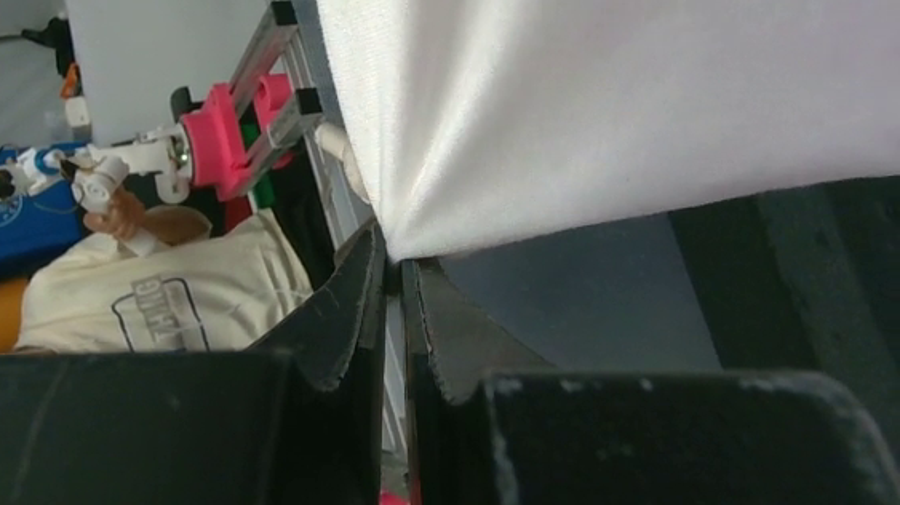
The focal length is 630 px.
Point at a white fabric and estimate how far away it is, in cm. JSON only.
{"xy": [208, 294], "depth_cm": 100.0}
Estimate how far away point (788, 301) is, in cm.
27.9
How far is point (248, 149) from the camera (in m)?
0.929
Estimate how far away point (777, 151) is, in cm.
14.3
